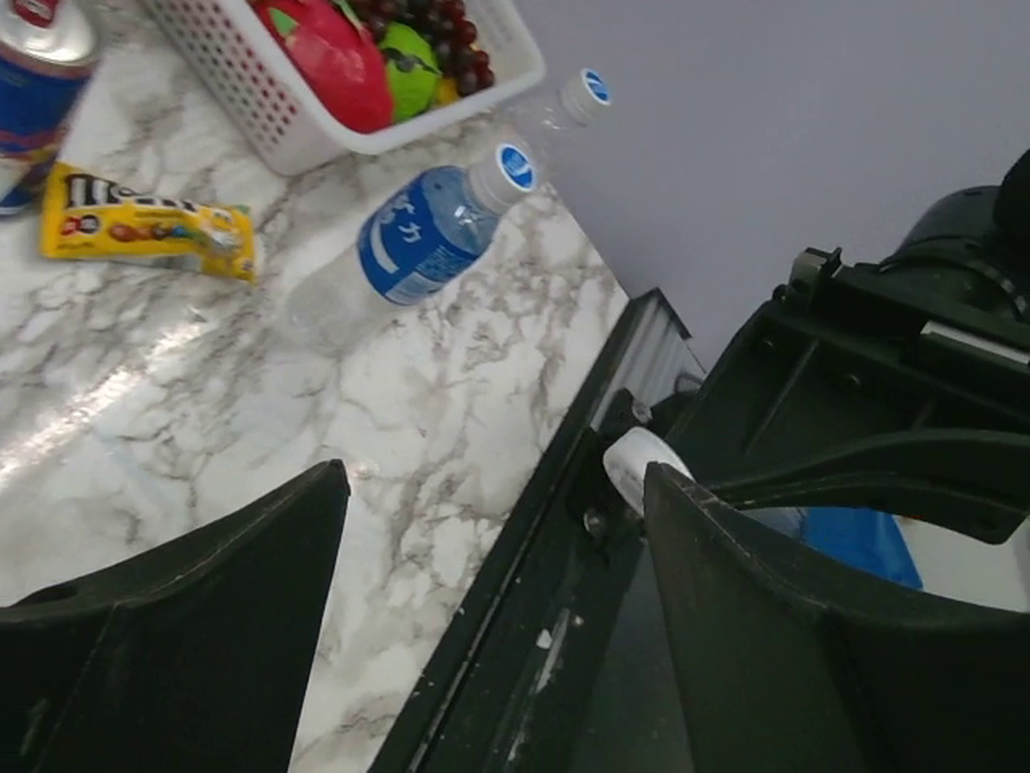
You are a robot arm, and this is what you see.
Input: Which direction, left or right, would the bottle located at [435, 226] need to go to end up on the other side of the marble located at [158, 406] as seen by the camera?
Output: left
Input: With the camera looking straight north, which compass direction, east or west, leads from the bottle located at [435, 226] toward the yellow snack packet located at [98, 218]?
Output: west
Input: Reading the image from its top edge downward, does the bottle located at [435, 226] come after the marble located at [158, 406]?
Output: no
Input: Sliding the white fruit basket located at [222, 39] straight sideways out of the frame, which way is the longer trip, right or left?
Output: right
